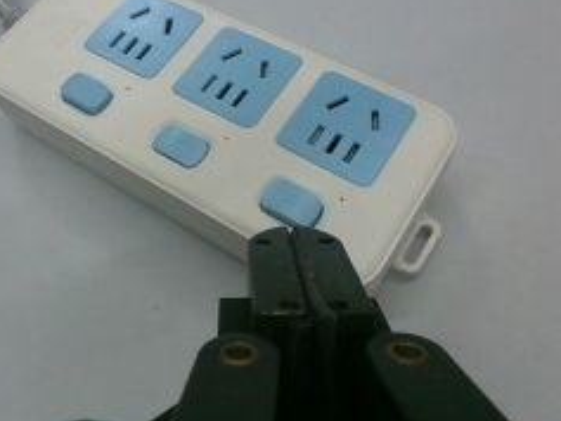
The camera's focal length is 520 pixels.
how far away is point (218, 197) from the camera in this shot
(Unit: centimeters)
15.8 cm
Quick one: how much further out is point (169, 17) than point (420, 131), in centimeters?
2.7 cm
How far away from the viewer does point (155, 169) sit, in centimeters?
16.4 cm
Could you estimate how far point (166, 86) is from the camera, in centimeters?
17.7 cm
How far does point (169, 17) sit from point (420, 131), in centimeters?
10.0 cm
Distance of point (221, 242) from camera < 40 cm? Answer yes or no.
Yes
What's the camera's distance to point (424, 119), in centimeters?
16.7 cm
